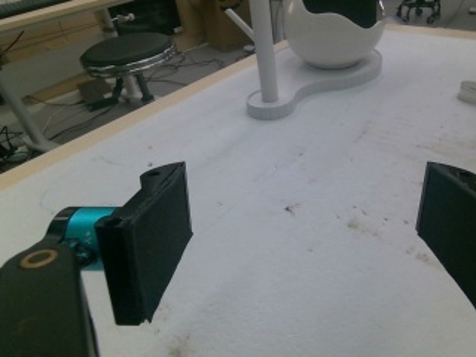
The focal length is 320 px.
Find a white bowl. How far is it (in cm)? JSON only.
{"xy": [330, 42], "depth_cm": 39.4}
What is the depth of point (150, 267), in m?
0.08
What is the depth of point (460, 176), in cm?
9.0
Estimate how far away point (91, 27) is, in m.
1.69
